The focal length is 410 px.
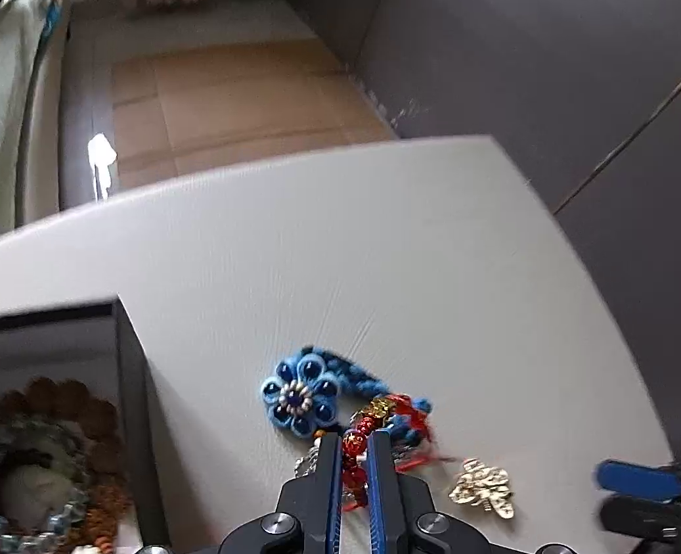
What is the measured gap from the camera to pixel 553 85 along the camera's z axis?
0.587 meters

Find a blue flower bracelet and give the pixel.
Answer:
(299, 392)

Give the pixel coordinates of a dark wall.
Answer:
(643, 80)

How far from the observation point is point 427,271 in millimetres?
254

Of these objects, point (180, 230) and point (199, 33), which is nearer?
point (180, 230)

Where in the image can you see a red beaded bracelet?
[351, 465]

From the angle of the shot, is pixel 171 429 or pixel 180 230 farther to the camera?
pixel 180 230

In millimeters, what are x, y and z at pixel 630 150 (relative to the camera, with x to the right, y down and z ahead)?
(446, -219, 496)

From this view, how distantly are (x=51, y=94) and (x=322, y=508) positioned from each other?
92.5cm

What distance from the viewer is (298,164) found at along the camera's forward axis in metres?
0.273

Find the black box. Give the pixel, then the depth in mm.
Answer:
(25, 447), 136 mm

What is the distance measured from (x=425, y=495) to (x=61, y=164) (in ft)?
3.235

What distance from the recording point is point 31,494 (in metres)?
0.128

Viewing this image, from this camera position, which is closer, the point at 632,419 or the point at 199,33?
the point at 632,419

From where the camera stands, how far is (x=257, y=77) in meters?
1.026

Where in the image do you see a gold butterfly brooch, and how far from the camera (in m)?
[483,487], 0.188 m

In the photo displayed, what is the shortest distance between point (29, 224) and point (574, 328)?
57.6 centimetres

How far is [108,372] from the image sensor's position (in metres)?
0.167

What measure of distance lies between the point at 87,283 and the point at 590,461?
33.1 cm

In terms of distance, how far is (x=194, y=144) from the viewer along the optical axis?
84.9cm

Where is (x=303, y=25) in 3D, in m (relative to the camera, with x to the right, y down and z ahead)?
(-0.138, -0.920, 1.260)

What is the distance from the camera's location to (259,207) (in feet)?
0.809

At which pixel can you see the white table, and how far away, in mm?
(348, 250), 247 mm
